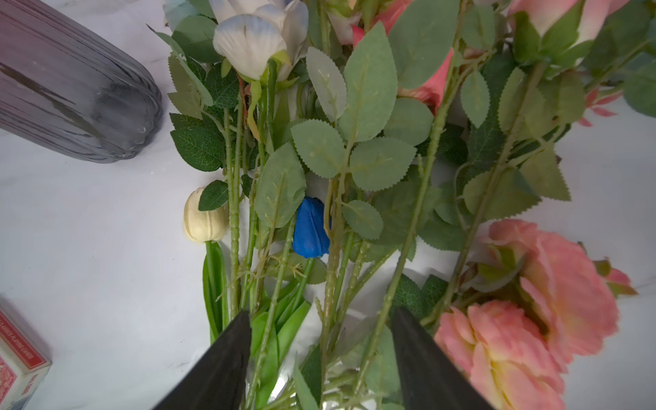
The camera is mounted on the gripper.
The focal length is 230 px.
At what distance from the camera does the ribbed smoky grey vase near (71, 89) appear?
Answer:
6.4 inches from the camera.
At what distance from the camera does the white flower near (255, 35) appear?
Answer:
5.3 inches from the camera.
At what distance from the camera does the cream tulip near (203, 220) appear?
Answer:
7.0 inches from the camera.
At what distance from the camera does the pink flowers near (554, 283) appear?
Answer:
4.6 inches from the camera.
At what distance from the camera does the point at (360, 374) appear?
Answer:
5.6 inches from the camera.
